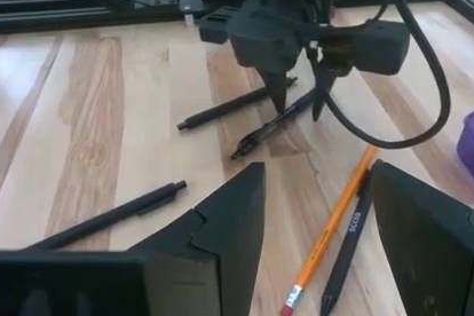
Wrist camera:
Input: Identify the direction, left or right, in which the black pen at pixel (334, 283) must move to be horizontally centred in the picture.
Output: left
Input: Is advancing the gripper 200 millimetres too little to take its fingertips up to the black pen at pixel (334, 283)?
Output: no
